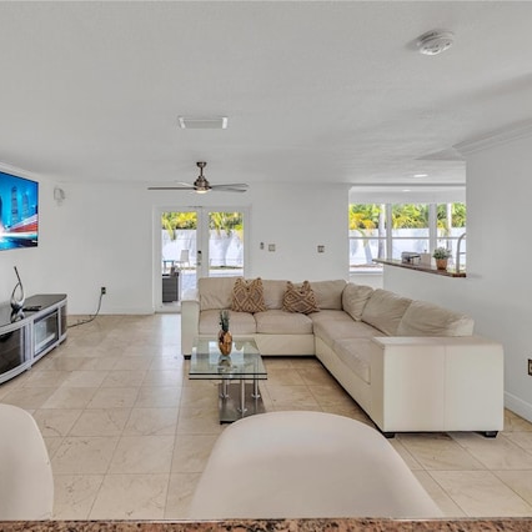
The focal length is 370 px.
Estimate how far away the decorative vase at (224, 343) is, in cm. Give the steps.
Endpoints: (225, 331), (225, 356)
True size ≈ 20.9 cm
Apparent size = 356 - 331 = 25 px
Distance = focal length × true size / apparent size = 370 × 20.9 / 25 = 309.3 cm
